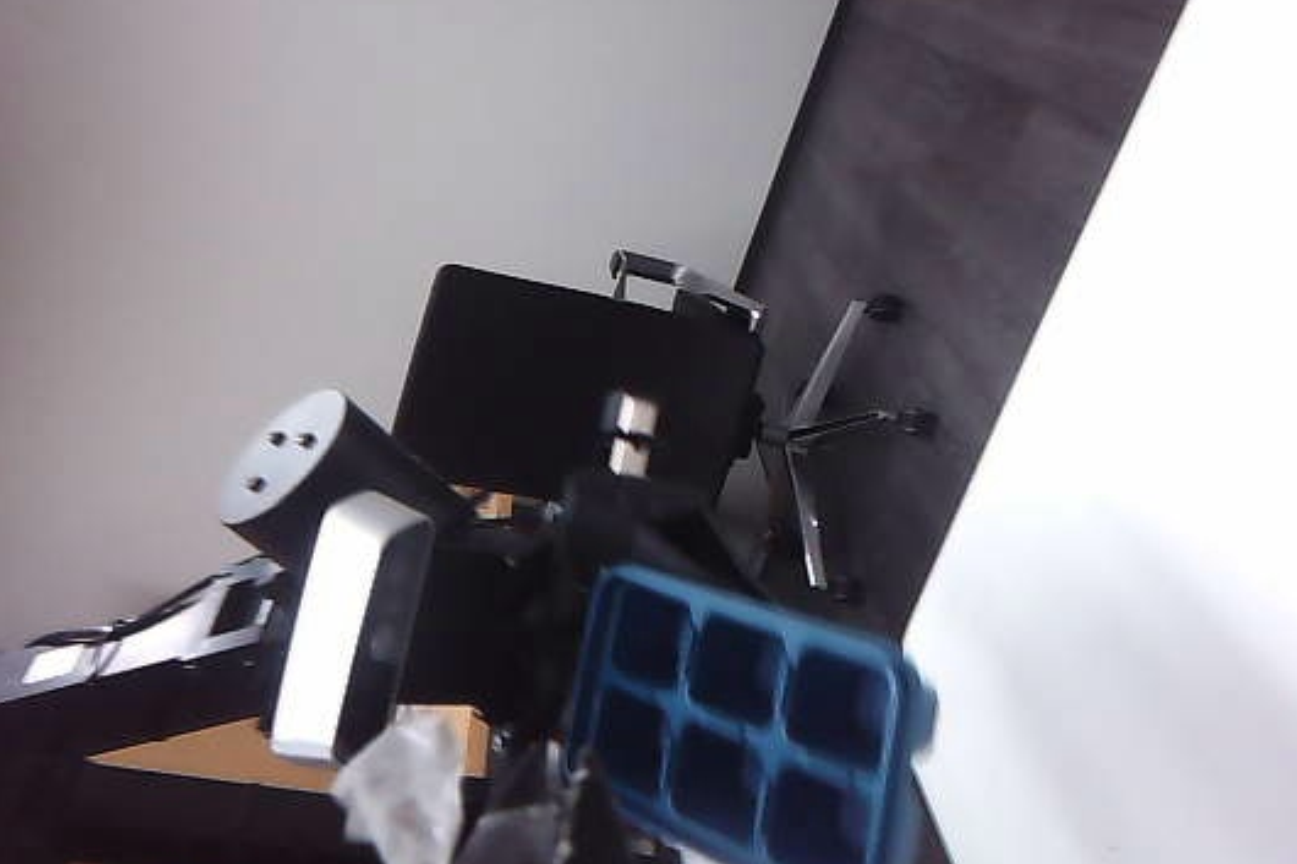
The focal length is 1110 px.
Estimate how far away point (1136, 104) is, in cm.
179.7
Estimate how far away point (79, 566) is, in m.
3.75
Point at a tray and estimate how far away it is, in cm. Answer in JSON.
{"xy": [750, 733], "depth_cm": 29.3}
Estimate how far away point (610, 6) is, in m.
3.40
